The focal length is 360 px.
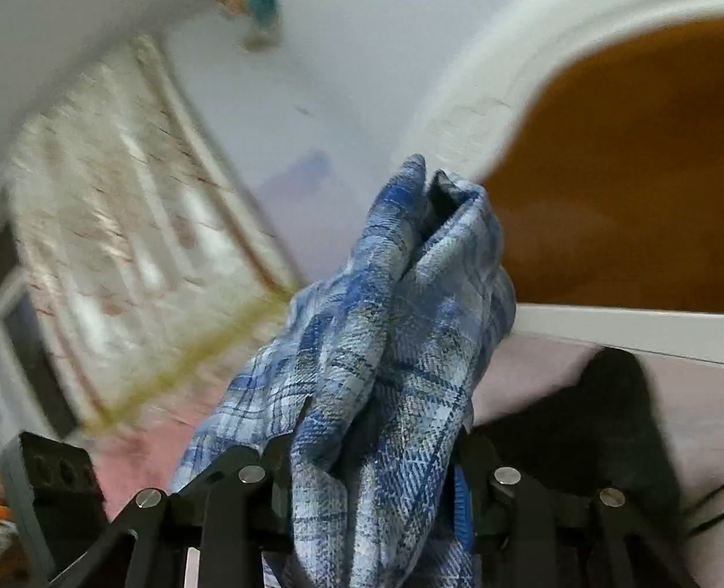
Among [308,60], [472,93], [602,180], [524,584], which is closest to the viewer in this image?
[524,584]

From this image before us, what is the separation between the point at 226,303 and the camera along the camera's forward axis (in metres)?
1.24

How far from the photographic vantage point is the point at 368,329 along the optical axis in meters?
0.10

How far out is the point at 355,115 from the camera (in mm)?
1110

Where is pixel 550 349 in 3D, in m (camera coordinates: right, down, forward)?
(0.344, 0.099, 0.589)

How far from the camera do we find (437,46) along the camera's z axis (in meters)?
0.56

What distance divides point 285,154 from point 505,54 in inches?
44.70

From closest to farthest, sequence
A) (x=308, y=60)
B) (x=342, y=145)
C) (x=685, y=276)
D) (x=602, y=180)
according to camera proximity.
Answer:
(x=685, y=276)
(x=602, y=180)
(x=308, y=60)
(x=342, y=145)

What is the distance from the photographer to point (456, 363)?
0.10 meters

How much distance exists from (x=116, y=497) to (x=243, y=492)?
135.3 cm

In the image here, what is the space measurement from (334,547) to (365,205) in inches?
55.89

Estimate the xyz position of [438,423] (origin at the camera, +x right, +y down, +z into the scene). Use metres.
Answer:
(0.020, 0.035, 0.091)

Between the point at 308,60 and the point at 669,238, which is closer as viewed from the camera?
the point at 669,238

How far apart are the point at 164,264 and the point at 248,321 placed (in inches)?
15.82

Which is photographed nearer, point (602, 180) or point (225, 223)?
point (602, 180)

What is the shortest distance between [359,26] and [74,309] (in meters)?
1.49

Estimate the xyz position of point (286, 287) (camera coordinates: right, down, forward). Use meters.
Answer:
(-0.277, -0.025, 1.305)

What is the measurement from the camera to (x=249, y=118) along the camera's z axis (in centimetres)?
137.1

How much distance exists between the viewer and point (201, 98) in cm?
134.3

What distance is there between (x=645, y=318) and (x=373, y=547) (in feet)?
1.67

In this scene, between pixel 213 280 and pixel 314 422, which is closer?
pixel 314 422

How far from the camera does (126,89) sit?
117.0cm

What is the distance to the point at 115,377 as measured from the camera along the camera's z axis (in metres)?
1.21
